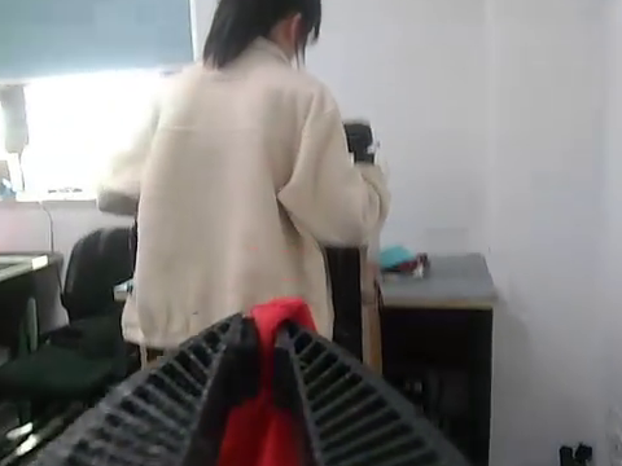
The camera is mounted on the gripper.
Prompt: Say the depth of pixel 480,435. Write numbers in words.
Response: One hundred fifty-nine centimetres.

Prompt: For this image, determine the depth of pixel 26,161. Write numbers in words.
Response: Two hundred forty-nine centimetres.

Prompt: need distance pixel 480,435 to pixel 309,170
Write numbers in words.
Response: Ninety-nine centimetres.

